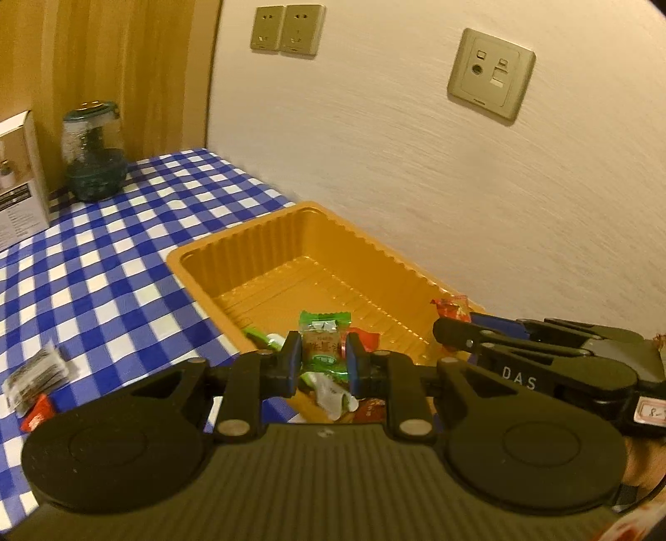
depth of the orange ribbed plastic tray at (x=250, y=258): 0.35 metres
Distance (the orange ribbed plastic tray at (x=250, y=258), the spot at (x=412, y=304)): 0.19 metres
farther from lens, the cloth at (x=104, y=266) or the green-wrapped snack at (x=323, y=339): the cloth
the spot at (x=60, y=203) → the spot at (x=140, y=66) length: 0.30 metres
distance from camera to the spot at (x=60, y=203): 0.40 metres
